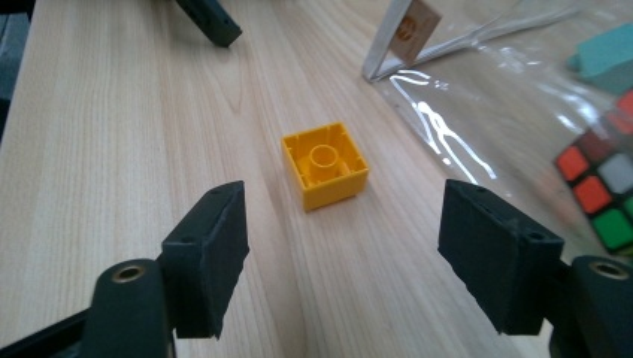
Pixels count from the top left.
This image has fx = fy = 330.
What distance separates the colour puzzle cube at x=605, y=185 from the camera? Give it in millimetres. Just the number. 148
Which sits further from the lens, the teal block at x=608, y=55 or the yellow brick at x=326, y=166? teal block
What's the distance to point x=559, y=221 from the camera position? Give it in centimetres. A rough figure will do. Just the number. 16
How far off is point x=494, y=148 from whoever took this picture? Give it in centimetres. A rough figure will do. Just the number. 18
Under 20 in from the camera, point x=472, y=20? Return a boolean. true
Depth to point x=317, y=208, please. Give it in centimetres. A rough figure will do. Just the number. 16
